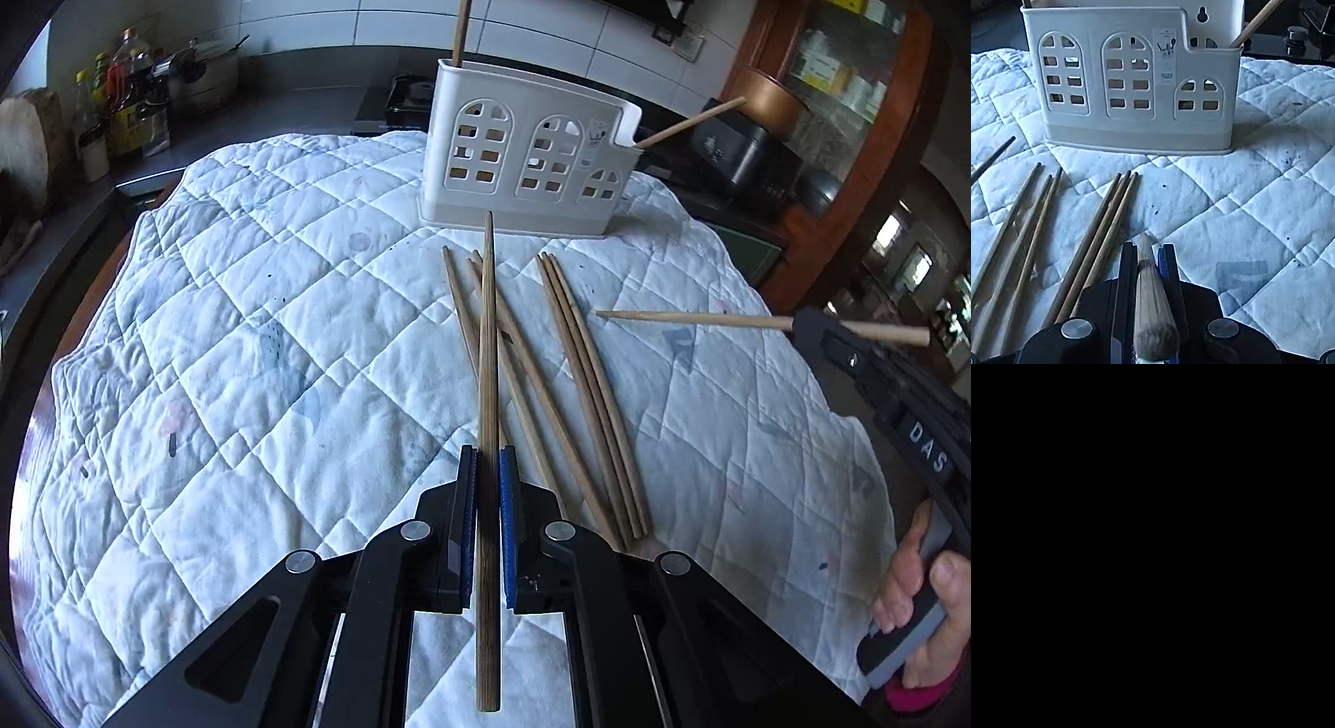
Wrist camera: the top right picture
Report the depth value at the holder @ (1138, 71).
31.7 centimetres
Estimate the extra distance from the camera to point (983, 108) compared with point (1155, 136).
8.9 centimetres
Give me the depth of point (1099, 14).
28.6 centimetres
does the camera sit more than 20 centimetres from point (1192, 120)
yep
